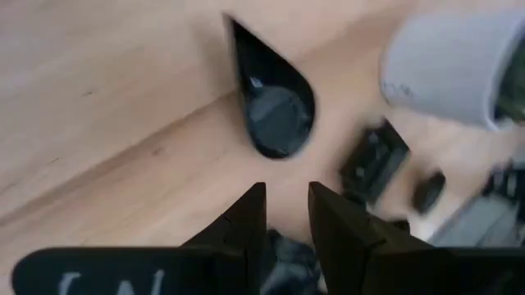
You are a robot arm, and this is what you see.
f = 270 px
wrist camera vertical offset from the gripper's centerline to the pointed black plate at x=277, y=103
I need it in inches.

up: 1 inch

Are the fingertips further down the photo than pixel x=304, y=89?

yes

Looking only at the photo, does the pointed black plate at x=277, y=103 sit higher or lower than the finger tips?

higher

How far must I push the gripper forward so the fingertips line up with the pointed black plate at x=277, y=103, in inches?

approximately 2 inches

